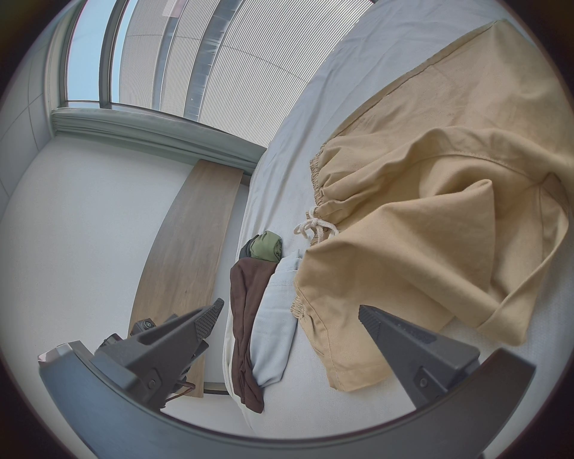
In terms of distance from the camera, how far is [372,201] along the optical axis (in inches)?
5.86

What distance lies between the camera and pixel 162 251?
70.5 cm

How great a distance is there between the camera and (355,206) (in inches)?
6.42

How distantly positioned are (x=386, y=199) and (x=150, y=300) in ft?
3.126

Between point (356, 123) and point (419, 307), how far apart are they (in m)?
0.277

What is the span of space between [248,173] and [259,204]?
69.5 centimetres

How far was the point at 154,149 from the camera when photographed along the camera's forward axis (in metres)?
0.953

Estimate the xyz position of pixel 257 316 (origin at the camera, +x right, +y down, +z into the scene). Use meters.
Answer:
(-0.058, 0.175, 0.288)

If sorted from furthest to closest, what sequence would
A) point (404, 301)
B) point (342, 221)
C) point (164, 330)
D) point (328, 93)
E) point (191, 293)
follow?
1. point (191, 293)
2. point (328, 93)
3. point (342, 221)
4. point (404, 301)
5. point (164, 330)

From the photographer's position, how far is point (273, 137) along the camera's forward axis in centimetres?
100.1

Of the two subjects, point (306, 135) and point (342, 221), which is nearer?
point (342, 221)

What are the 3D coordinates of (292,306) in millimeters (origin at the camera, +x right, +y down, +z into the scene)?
(10, 124, 238)

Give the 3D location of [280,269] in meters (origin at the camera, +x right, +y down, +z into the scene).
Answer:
(-0.011, 0.077, 0.298)

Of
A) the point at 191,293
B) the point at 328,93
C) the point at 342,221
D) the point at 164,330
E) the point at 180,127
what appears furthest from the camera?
the point at 180,127

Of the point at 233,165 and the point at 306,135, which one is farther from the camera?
the point at 233,165

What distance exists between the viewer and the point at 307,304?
0.168 meters

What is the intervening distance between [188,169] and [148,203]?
0.425m

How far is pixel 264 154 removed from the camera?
102.4 cm

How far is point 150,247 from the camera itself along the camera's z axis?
71.6cm

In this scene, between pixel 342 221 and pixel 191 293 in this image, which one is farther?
pixel 191 293

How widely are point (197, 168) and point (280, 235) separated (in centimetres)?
105.8

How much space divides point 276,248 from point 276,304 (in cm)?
12.4

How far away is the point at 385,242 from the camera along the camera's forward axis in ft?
0.245
